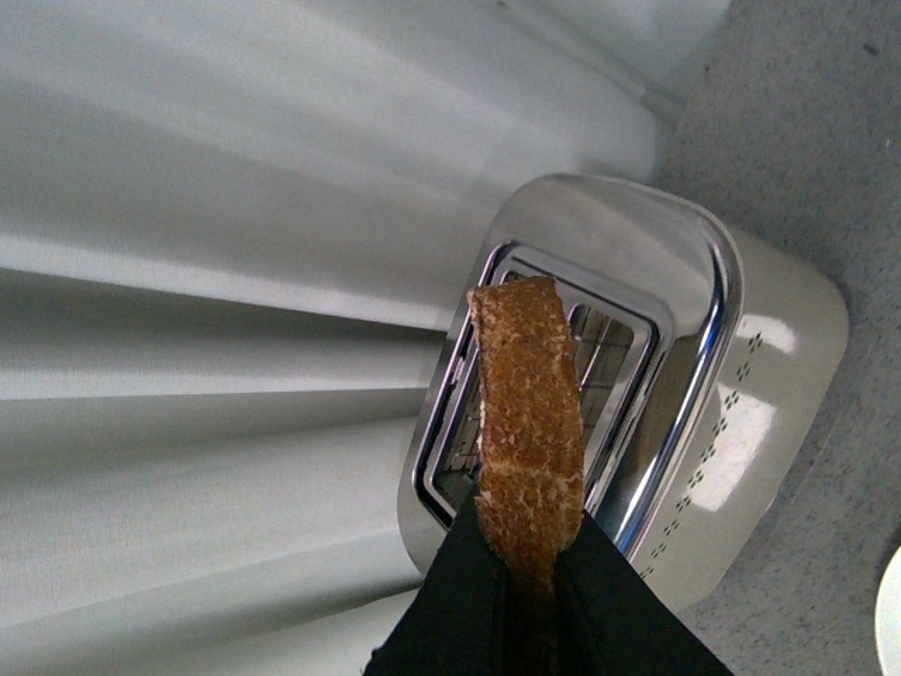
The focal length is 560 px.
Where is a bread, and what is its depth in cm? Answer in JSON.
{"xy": [530, 499], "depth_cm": 7.6}
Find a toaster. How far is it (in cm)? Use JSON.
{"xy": [711, 337], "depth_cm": 22.2}
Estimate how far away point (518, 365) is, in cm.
8.3
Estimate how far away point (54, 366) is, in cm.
27.5
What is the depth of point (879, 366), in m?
0.324
